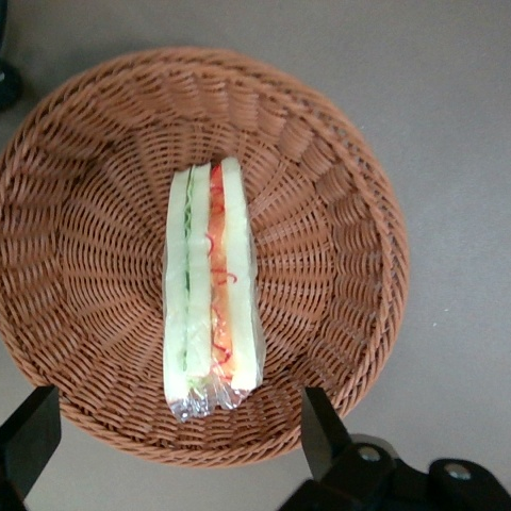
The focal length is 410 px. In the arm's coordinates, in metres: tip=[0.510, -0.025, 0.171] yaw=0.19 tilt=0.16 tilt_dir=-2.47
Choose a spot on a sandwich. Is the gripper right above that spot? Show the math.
Sandwich: pixel (213, 287)
Going straight down, the gripper lands at: (213, 317)
Error right in the image ~ -0.001 m
Error up in the image ~ 0.015 m
Image right, in the arm's axes = (cos(yaw), sin(yaw)) = (cos(0.19), sin(0.19)) = (0.982, 0.189)
Image up, in the arm's axes = (-sin(yaw), cos(yaw)) = (-0.189, 0.982)
Move = error right * image right + error up * image up = -0.001 * (0.982, 0.189) + 0.015 * (-0.189, 0.982) = (-0.004, 0.015) m
Goal = tip + move = (0.510, -0.025) + (-0.004, 0.015) = (0.506, -0.010) m
Distance to move = sqrt((-0.004)**2 + 0.015**2) = 0.016 m
Lined up (within 0.02 m)? 0.016 < 0.02, so yes
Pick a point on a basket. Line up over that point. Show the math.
Basket: pixel (73, 267)
Going straight down, the gripper lands at: (213, 317)
Error right in the image ~ -0.124 m
Error up in the image ~ 0.007 m
Image right, in the arm's axes = (cos(yaw), sin(yaw)) = (cos(0.19), sin(0.19)) = (0.982, 0.189)
Image up, in the arm's axes = (-sin(yaw), cos(yaw)) = (-0.189, 0.982)
Move = error right * image right + error up * image up = -0.124 * (0.982, 0.189) + 0.007 * (-0.189, 0.982) = (-0.123, -0.017) m
Goal = tip + move = (0.510, -0.025) + (-0.123, -0.017) = (0.387, -0.042) m
Distance to move = sqrt((-0.123)**2 + (-0.017)**2) = 0.124 m
Lined up to begin with (within 0.02 m)? 0.124 >= 0.02, so no
